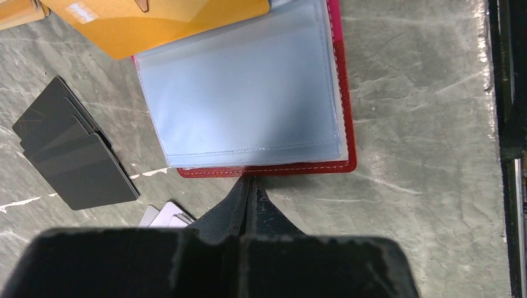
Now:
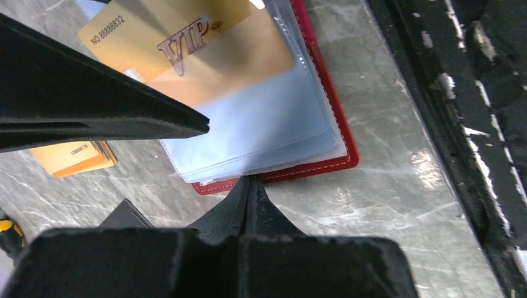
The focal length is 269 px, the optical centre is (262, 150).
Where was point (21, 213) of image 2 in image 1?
out of view
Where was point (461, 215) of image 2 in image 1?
[490, 89]
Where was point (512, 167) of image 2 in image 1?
out of view
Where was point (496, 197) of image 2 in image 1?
out of view
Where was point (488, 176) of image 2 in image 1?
out of view
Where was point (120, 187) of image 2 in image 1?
[52, 57]
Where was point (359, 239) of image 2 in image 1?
on the gripper
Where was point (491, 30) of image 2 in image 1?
out of view
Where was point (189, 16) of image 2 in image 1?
out of view
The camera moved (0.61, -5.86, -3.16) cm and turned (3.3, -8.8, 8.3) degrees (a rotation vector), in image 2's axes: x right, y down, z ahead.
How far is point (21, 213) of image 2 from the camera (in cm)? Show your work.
Same point in image 1: out of view, so can't triangulate
Depth ≈ 32.9 cm
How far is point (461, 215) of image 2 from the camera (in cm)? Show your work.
Same point in image 1: (490, 89)
Lens distortion: small
Corrected for the turn = (490, 89) rotated by (-3.3, 8.8, -8.3) degrees = (555, 57)
Disparity in y = 57 - 215 = -158 px
Pixels from centre = 57 - 150 = -93 px
Depth = (focal length × move down - pixels from centre × move ahead) / disparity = (269 × (-5.86) - (-93) × (-3.16)) / (-158) = (-1576.34 - 293.88) / (-158) = -1870.22 / (-158) = 11.8 cm
